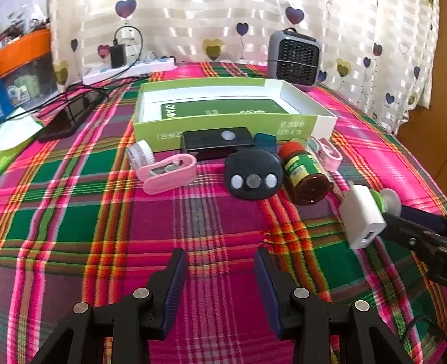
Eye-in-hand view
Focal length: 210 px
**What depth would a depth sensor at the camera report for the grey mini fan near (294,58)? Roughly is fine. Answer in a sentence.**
It's roughly 36 centimeters from the lens.

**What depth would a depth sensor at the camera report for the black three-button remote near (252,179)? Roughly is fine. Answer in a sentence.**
It's roughly 15 centimeters from the lens.

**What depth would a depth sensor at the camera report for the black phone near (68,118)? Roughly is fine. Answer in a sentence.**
It's roughly 25 centimeters from the lens.

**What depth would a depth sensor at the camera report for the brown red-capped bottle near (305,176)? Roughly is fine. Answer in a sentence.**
It's roughly 15 centimeters from the lens.

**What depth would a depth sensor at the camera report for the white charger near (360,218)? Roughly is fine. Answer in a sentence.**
It's roughly 12 centimeters from the lens.

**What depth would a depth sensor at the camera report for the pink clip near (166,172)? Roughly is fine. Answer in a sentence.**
It's roughly 15 centimeters from the lens.

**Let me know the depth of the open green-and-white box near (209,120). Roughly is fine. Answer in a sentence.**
It's roughly 19 centimeters from the lens.

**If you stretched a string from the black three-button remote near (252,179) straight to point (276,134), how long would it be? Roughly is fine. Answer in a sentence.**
The distance is about 10 centimeters.

